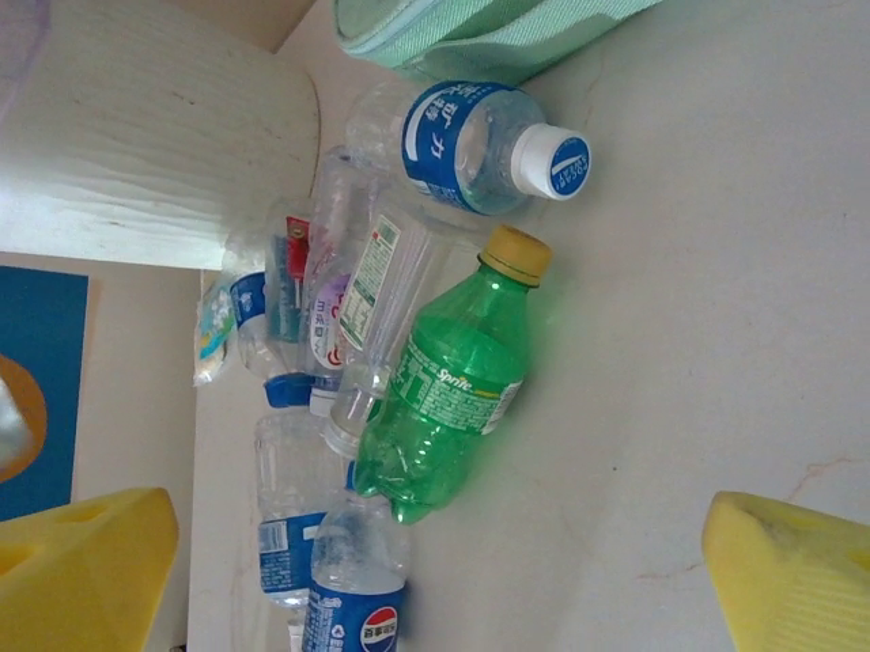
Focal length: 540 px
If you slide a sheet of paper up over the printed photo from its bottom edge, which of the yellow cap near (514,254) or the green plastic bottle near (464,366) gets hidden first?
The green plastic bottle
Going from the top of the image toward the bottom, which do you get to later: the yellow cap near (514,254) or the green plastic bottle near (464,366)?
The green plastic bottle
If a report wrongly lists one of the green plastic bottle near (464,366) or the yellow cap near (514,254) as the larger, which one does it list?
The yellow cap
